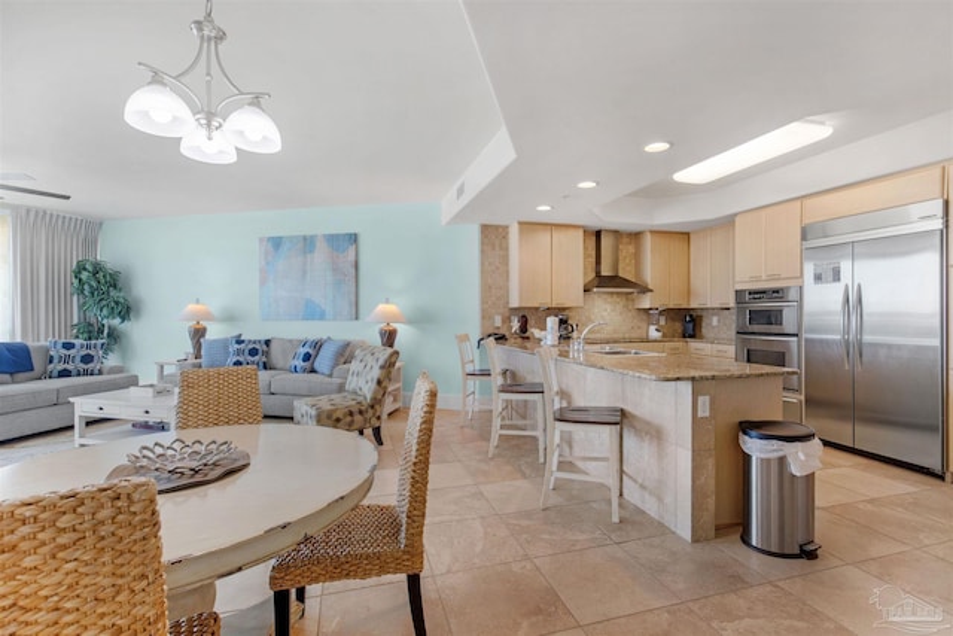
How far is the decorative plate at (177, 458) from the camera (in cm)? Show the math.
Edges: (129, 453), (237, 458)
True span ≈ 34.8 cm
Apparent span = √((237 − 129)² + (458 − 453)²) = 108 px
Focal length ≈ 440 px
Distance from the camera = focal length × true span ÷ apparent span = 440 × 34.8 ÷ 108 = 141.8 cm
